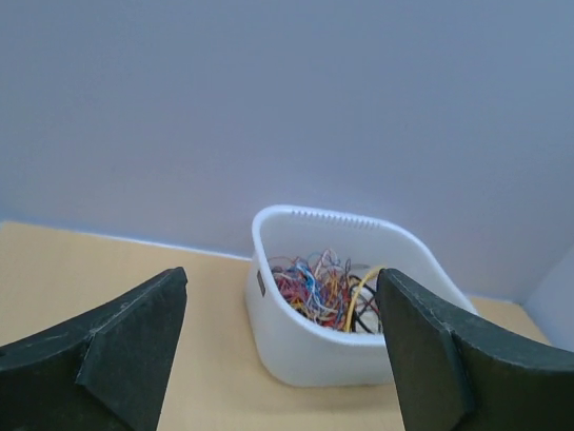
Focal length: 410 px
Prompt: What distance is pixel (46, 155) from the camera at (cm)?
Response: 61.8

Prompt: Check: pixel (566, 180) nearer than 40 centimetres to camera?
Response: No

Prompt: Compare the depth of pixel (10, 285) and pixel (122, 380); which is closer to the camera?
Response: pixel (122, 380)

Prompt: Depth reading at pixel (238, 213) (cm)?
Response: 72.6

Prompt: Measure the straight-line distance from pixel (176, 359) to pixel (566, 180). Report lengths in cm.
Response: 78.0

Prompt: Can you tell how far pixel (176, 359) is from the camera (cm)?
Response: 54.4

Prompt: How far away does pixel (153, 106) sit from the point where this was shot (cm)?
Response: 59.8

